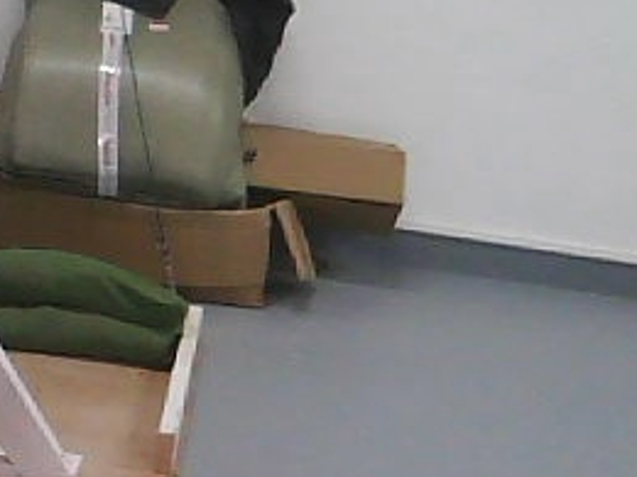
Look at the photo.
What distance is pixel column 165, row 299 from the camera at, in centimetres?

about 246.5 centimetres

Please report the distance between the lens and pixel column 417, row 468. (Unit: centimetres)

about 230.6 centimetres

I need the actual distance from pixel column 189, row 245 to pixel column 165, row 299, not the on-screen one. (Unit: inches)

about 18.1 inches

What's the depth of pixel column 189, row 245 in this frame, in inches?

about 114.6 inches

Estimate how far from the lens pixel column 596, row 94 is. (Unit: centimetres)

about 343.3 centimetres

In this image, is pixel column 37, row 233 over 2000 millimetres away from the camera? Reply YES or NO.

YES

